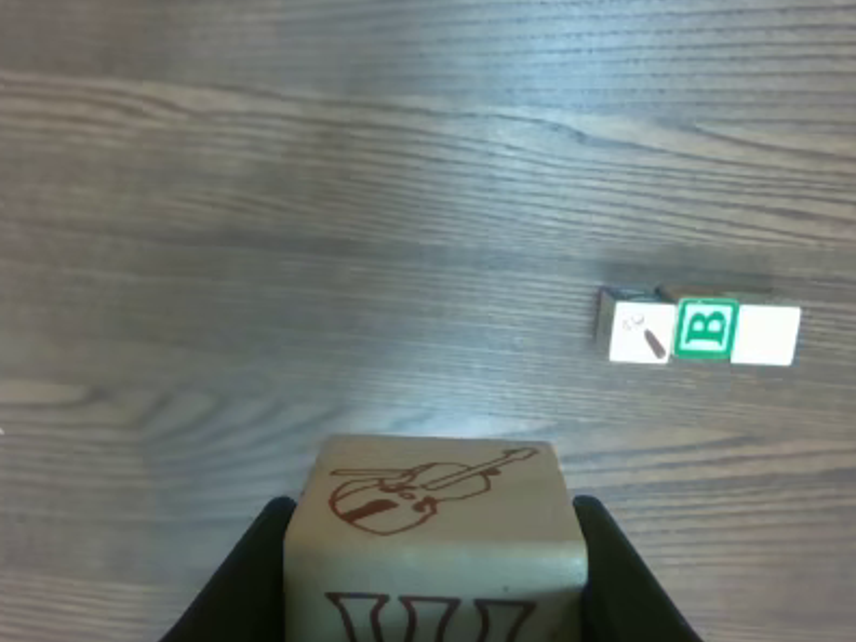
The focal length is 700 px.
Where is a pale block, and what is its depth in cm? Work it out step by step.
Position in the image: (435, 552)
Edge pixels: (286, 557), (584, 557)
Apparent size = 584 - 286 = 298 px
Actual size: about 3.2 cm
Distance from the camera = focal length * actual size / apparent size = 700 * 3.2 / 298 = 7.5 cm
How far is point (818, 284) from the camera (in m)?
0.366
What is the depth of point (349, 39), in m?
0.336
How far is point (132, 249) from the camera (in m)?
0.359
